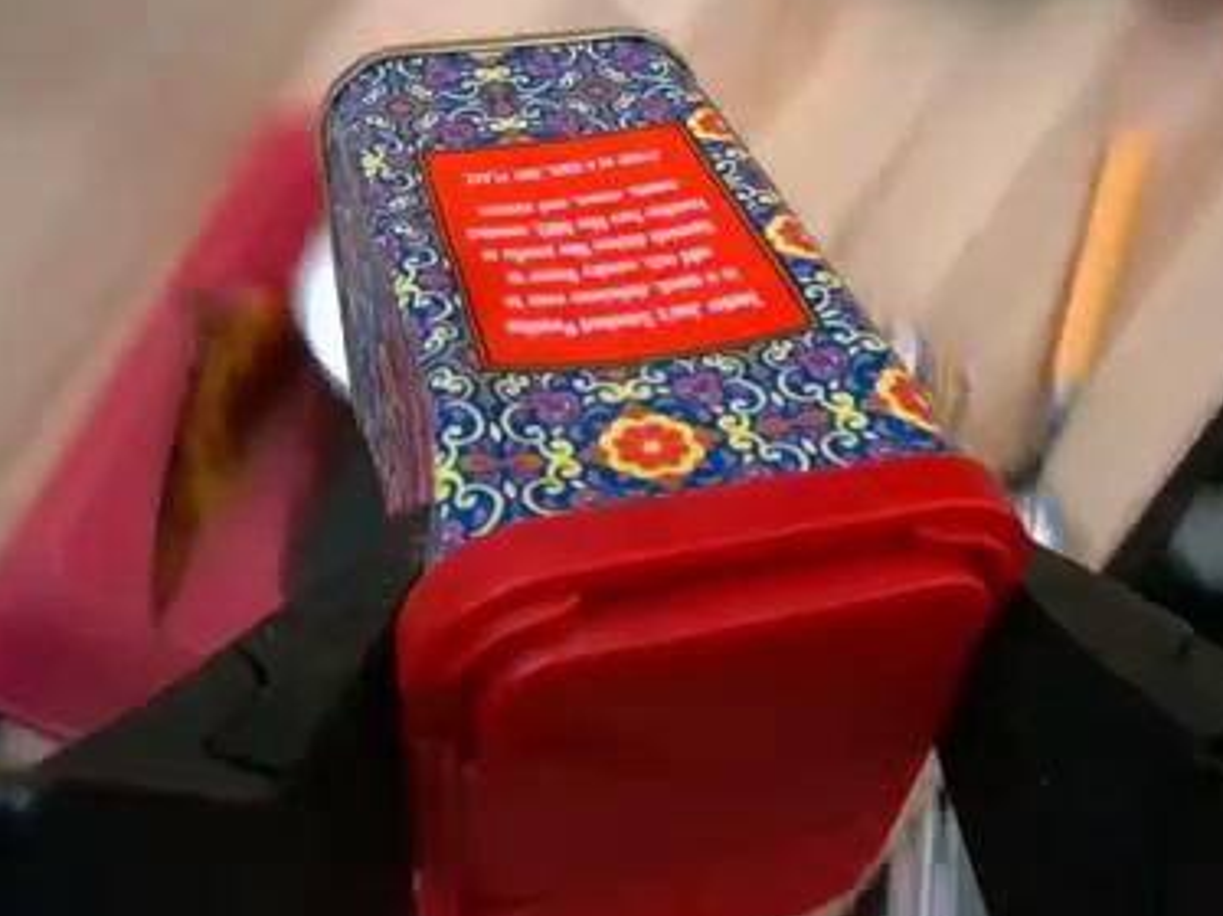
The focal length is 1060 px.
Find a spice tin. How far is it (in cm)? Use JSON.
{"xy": [730, 551], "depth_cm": 7.2}
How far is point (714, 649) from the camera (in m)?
0.073
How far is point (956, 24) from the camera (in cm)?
37.5
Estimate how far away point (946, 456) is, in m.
0.079
